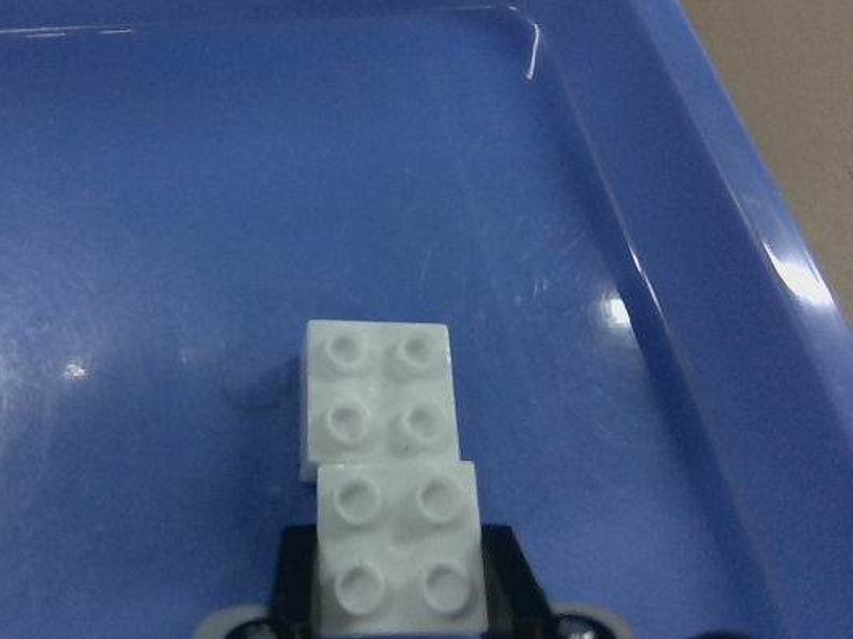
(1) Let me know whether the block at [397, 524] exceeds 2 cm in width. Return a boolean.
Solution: True
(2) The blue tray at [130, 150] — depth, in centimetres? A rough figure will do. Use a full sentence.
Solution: Looking through the camera, the blue tray at [130, 150] is about 20 cm away.
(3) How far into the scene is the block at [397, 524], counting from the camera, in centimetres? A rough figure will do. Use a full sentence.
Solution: The z-distance from the camera to the block at [397, 524] is 14 cm.
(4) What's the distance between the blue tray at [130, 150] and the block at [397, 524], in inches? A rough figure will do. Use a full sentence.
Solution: Taking depth into account, the blue tray at [130, 150] and the block at [397, 524] are 5 in apart.
